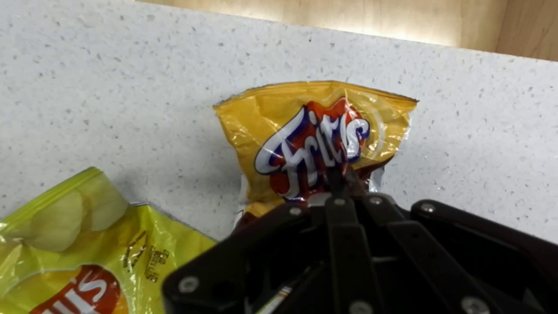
**Question:** At what distance from the camera does the surface at (107, 225) appear (inches)?
**Answer:** Roughly 6.7 inches.

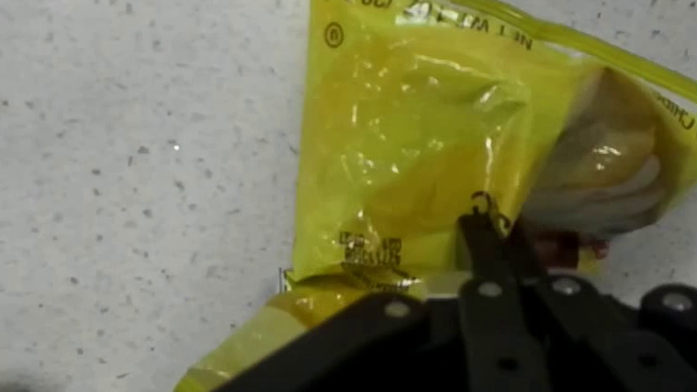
**Question:** At what distance from the camera does the surface at (331, 260) appear (inches)?
**Answer:** Roughly 6.7 inches.

